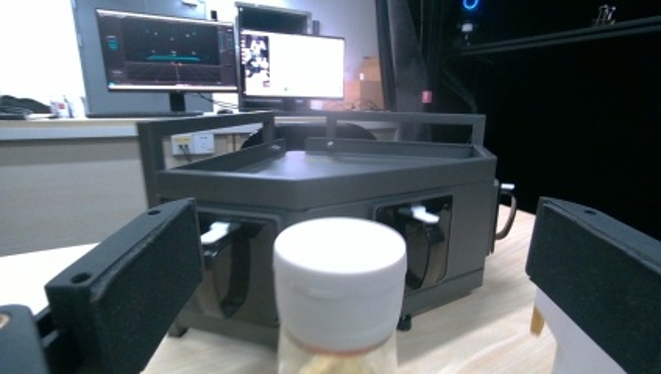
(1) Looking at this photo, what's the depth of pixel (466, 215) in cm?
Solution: 33 centimeters
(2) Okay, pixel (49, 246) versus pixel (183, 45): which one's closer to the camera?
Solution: pixel (49, 246)
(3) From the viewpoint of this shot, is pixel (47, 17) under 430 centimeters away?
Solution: yes
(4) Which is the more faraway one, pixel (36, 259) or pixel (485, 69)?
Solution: pixel (485, 69)
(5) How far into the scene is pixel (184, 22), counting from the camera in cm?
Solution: 171 centimeters
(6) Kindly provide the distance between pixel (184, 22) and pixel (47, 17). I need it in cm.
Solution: 195 centimeters
